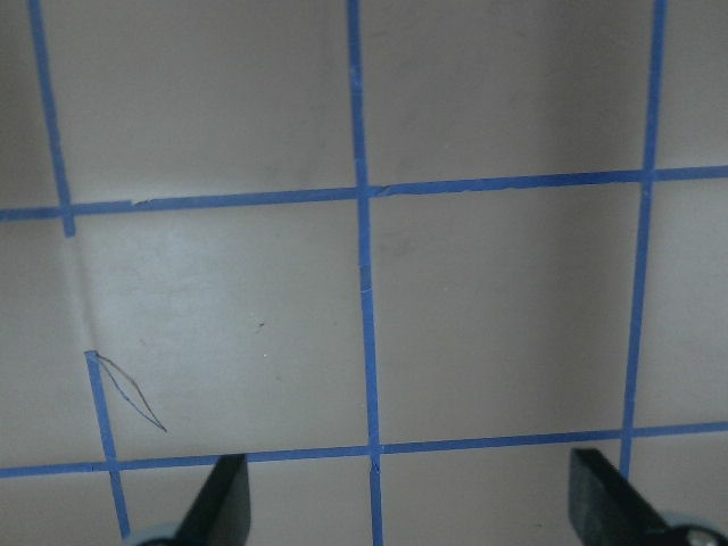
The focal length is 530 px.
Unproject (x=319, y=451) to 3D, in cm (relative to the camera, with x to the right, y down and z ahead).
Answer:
(-4.5, 16.7, 49.8)

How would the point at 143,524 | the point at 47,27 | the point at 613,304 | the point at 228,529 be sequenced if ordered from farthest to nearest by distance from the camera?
1. the point at 143,524
2. the point at 613,304
3. the point at 47,27
4. the point at 228,529

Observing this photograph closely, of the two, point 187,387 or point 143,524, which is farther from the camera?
point 143,524

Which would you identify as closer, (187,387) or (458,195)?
(458,195)

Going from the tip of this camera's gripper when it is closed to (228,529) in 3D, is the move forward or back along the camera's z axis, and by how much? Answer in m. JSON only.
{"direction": "back", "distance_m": 0.036}

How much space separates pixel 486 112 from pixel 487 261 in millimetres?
124

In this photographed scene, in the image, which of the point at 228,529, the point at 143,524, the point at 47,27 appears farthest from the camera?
the point at 143,524

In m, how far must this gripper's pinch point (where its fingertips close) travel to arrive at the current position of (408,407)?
0.337

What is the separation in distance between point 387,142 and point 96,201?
24.6 cm

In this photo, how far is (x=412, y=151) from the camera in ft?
1.423

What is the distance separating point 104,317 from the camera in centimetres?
46.2

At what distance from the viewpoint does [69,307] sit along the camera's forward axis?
45.9 centimetres

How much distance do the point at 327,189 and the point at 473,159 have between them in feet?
0.405

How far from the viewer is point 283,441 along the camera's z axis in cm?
49.5

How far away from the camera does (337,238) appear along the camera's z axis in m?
0.450

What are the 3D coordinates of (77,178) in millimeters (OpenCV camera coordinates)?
(-236, -78, 433)

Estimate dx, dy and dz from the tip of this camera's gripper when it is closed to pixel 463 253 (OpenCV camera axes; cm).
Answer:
(7.2, -7.5, 29.5)

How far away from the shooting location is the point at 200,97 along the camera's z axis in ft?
1.378

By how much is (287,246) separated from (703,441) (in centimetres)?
43.5

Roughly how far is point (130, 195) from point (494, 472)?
1.358 feet

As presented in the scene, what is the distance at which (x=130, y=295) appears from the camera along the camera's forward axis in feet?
1.501

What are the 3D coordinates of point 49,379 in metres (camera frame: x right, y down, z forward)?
(-0.285, 0.096, 0.475)

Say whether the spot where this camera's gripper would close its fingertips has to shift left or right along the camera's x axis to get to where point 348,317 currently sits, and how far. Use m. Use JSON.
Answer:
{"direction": "left", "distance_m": 0.027}

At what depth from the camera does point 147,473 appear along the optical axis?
49.9cm

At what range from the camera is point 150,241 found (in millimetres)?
447

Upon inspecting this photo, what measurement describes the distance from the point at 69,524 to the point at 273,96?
451mm
